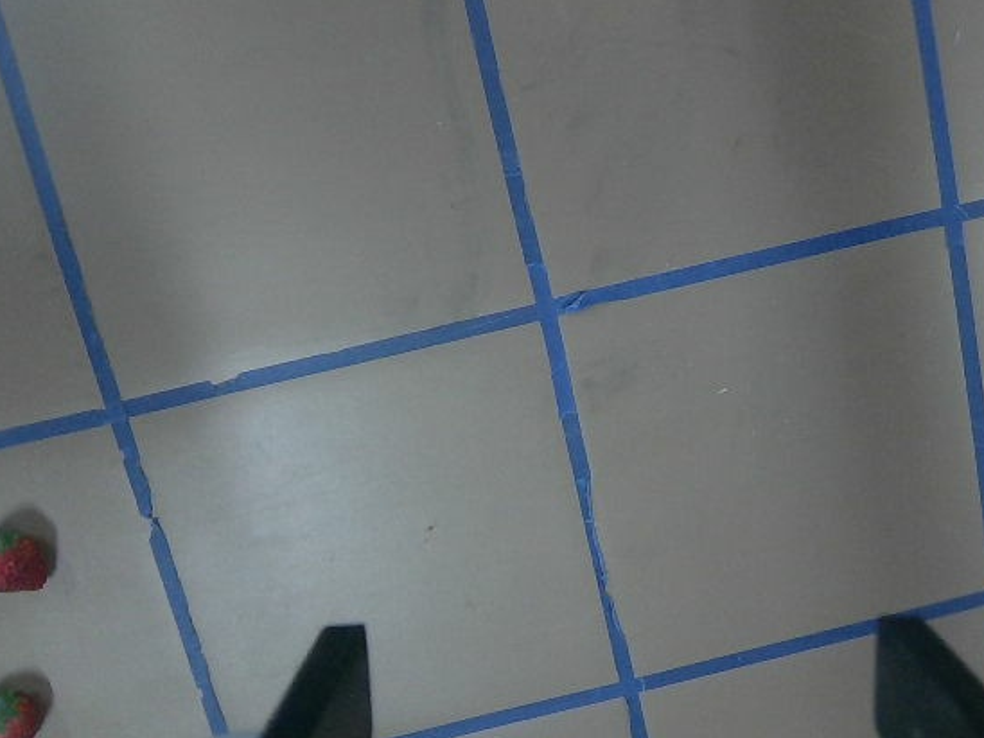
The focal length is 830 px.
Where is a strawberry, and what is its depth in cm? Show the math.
Position in the image: (9, 557)
Endpoints: (12, 532), (12, 591)
Apparent size = 591 - 532 = 59 px
Real size ≈ 3.1 cm
Depth = focal length * real size / apparent size = 830 * 3.1 / 59 = 43.6 cm
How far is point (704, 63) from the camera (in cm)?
44.9
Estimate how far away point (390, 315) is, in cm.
46.0
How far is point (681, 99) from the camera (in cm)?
45.1
